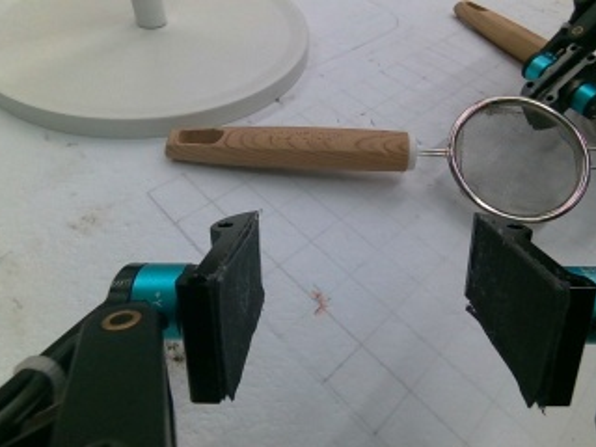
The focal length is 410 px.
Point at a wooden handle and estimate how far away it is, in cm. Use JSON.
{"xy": [285, 148], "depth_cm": 19.7}
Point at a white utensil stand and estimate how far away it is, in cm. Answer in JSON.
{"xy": [97, 67], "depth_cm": 23.0}
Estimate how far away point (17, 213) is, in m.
0.175
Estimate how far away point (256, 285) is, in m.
0.100
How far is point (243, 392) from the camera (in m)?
0.139
